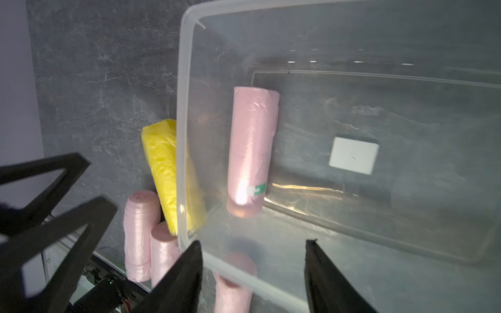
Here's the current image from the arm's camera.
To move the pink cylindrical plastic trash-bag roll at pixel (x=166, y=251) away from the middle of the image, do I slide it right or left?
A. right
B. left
B. left
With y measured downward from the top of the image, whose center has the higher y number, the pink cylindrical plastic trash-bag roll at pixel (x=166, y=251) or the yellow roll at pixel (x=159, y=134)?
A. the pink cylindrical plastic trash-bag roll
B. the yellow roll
A. the pink cylindrical plastic trash-bag roll
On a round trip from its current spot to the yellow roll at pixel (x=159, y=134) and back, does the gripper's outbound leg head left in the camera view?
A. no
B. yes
B. yes
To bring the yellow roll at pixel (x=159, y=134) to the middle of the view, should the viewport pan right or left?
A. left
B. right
A. left
